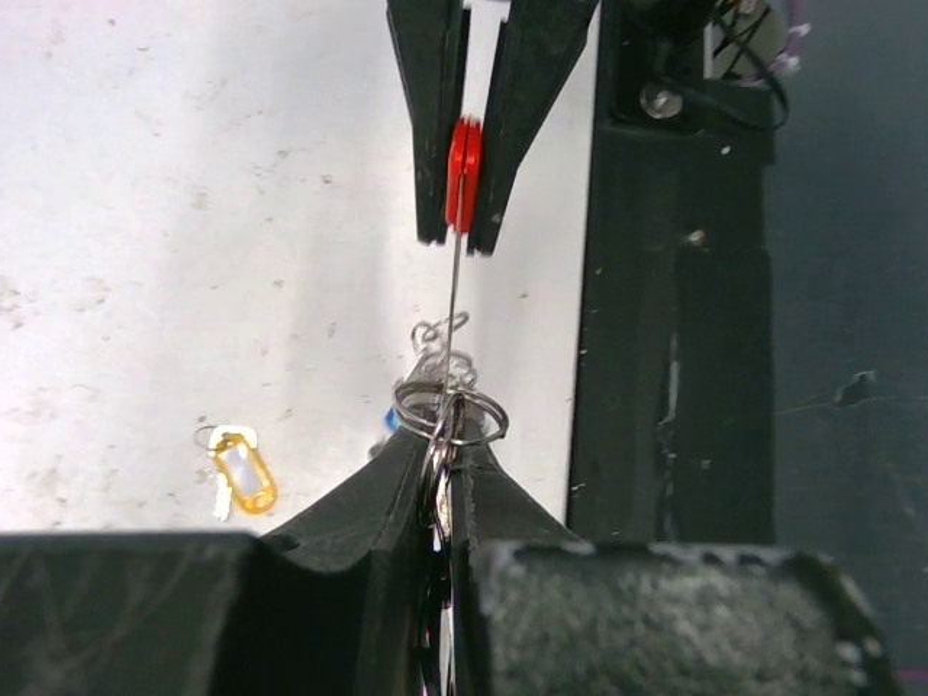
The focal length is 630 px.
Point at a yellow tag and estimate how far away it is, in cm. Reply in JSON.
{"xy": [238, 460], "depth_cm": 36.4}
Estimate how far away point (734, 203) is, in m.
0.446
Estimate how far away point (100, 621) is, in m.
0.031
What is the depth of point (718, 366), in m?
0.416
